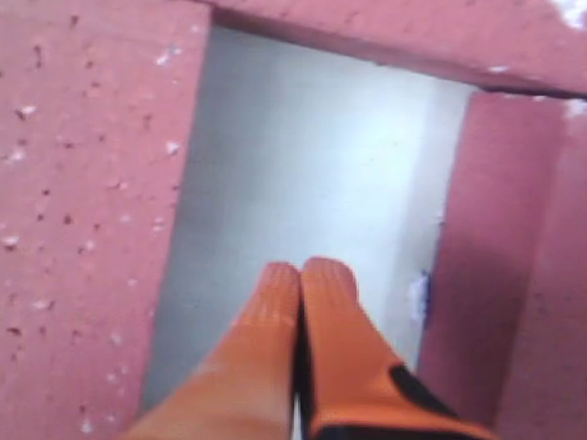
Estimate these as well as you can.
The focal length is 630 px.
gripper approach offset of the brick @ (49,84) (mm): 14
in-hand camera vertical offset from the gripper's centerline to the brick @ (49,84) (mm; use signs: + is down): -40
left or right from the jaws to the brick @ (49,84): left
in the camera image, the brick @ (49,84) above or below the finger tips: above
